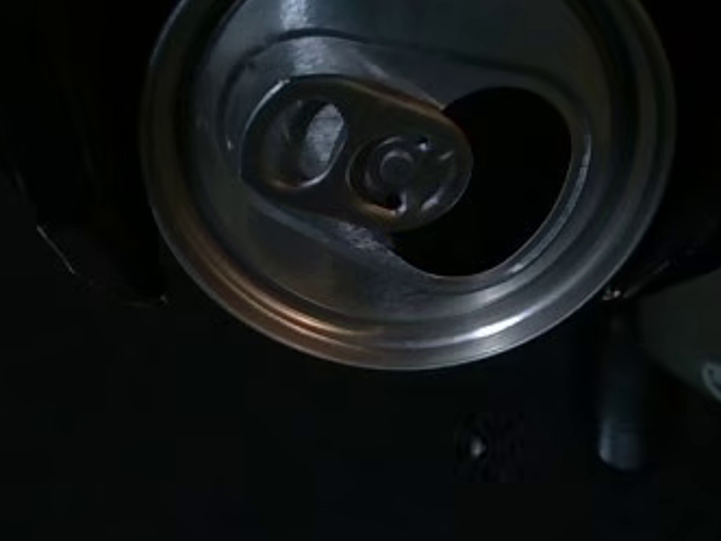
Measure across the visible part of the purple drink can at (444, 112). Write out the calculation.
True span ~ 5.0 cm
Edges: (144, 112), (672, 112)
Span in the image = 672 - 144 = 528 px
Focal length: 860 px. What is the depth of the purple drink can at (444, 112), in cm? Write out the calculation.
Distance from the camera = focal length * true span / span in the image = 860 * 5.0 / 528 = 8.1 cm
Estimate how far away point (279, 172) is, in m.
0.084
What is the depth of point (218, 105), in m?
0.081
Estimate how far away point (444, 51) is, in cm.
7.7
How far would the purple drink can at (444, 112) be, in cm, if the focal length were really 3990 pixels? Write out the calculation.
Distance from the camera = focal length * true span / span in the image = 3990 * 5.0 / 528 = 37.8 cm
